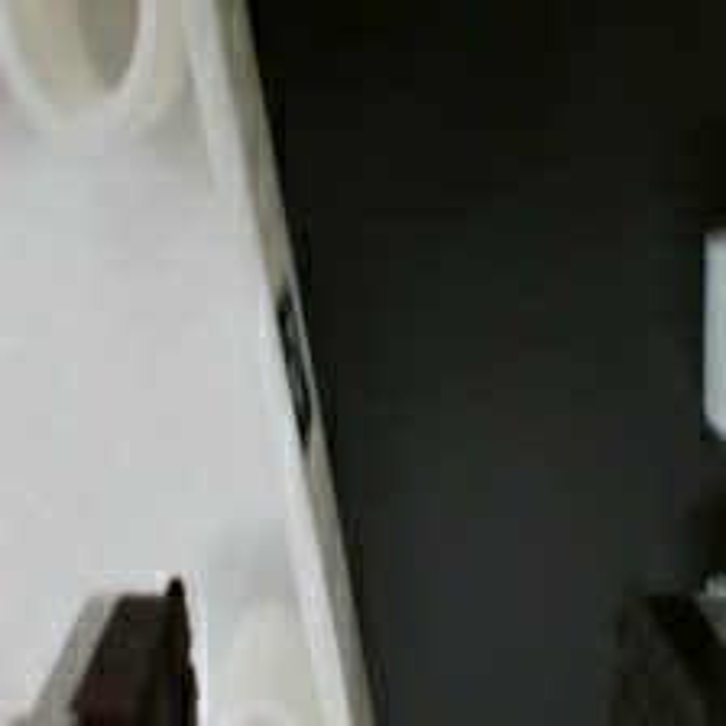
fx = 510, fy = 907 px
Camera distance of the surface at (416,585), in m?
0.157 m from the camera.
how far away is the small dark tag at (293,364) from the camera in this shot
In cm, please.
12.4 cm.
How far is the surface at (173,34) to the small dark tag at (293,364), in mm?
Close to 52 mm.
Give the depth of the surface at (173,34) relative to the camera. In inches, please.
It's roughly 4.8 in from the lens.
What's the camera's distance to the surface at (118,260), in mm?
The camera is 138 mm from the surface at (118,260).
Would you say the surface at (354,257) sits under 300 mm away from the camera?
yep
